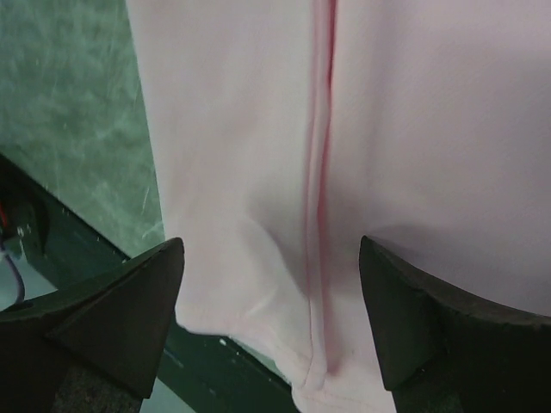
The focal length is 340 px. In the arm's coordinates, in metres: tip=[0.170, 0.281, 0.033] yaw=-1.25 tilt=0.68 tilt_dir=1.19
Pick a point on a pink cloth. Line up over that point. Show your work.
Pink cloth: at (387, 129)
Spot straight below the gripper: (289, 231)
Gap right in the image ≈ 0.038 m
Gap up in the image ≈ 0.052 m
Image right, in the arm's axes = (cos(yaw), sin(yaw)) = (cos(-1.25), sin(-1.25)) = (0.315, -0.949)
Image up, in the arm's axes = (-sin(yaw), cos(yaw)) = (0.949, 0.315)
Move = gap right × image right + gap up × image up = 0.038 × (0.315, -0.949) + 0.052 × (0.949, 0.315) = (0.061, -0.020) m
Target = tip + move = (0.170, 0.281) + (0.061, -0.020) = (0.231, 0.261) m
Length of the move = √(0.061² + (-0.020)²) = 0.064 m
Already lined up (within 0.02 m)? 0.064 ≥ 0.02, so no
